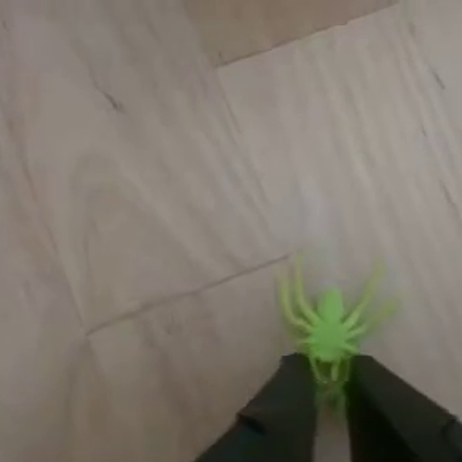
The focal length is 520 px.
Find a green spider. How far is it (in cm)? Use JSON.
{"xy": [329, 332], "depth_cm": 11.7}
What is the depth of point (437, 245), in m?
0.13
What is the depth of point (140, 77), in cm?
12.6
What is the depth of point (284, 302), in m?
0.12
